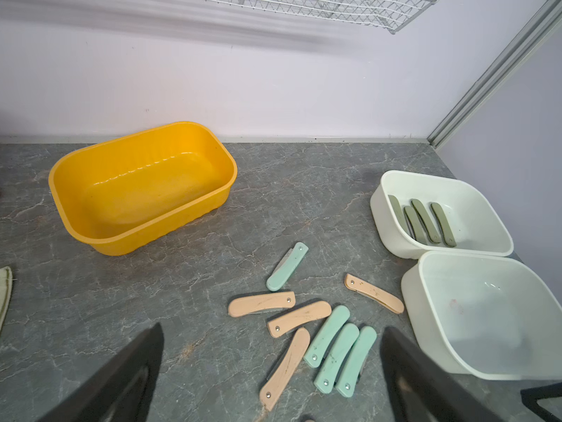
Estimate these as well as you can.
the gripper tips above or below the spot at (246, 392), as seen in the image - above
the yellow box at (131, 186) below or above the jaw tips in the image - above
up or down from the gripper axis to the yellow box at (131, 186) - down
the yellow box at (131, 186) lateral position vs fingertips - 228 millimetres to the left
